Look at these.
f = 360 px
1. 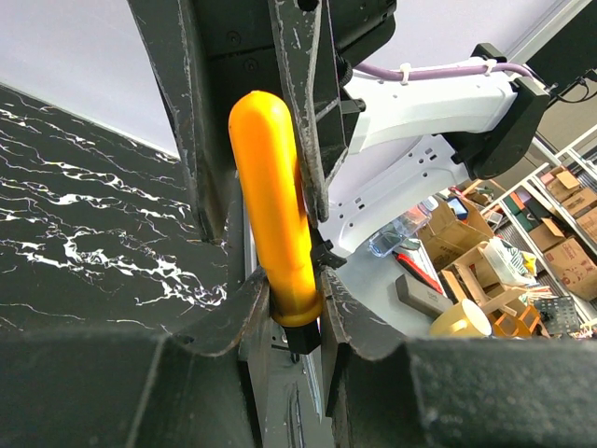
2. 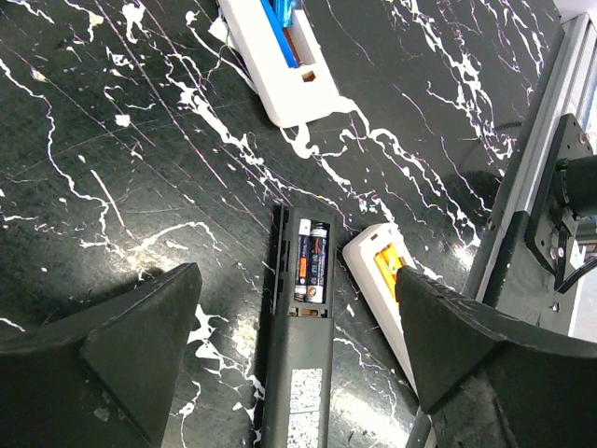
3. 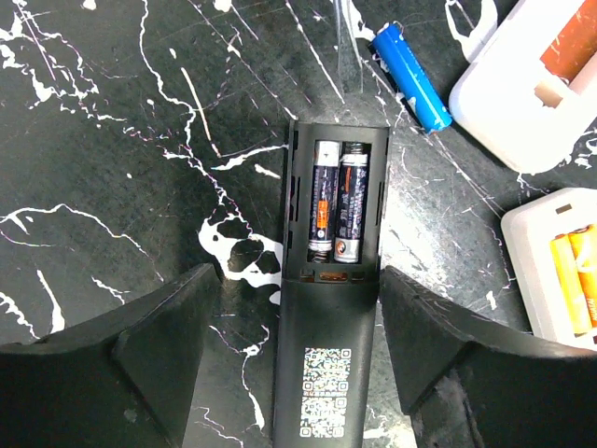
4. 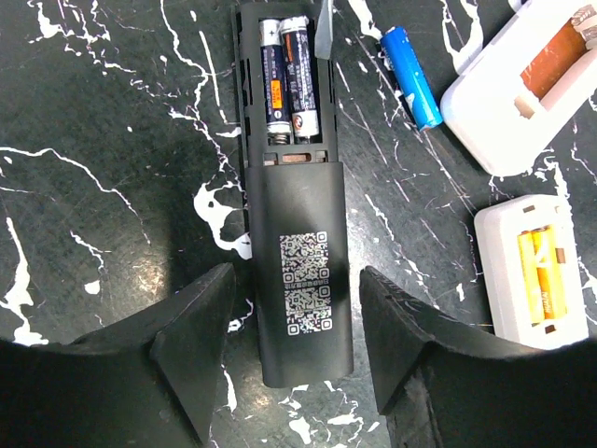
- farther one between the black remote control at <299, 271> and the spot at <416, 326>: The black remote control at <299, 271>
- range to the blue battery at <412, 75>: 5.9 inches
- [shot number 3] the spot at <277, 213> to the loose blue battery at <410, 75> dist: 2.9 inches
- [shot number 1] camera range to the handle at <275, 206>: 4.1 inches
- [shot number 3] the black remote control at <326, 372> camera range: 5.8 inches
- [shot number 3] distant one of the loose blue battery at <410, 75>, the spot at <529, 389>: The loose blue battery at <410, 75>
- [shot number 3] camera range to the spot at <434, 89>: 5.7 inches
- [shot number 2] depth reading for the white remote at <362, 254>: 8.5 inches
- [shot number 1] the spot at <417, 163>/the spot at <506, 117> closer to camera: The spot at <506, 117>
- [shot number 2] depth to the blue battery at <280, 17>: 7.9 inches
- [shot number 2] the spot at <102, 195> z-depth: 6.4 inches
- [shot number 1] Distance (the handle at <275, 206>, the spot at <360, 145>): 9.6 inches
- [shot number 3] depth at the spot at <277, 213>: 5.9 inches
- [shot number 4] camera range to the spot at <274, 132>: 5.5 inches
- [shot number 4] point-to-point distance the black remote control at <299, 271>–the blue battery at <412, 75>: 3.7 inches
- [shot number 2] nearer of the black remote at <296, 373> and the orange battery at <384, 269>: The black remote
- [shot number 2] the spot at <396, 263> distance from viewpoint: 9.1 inches
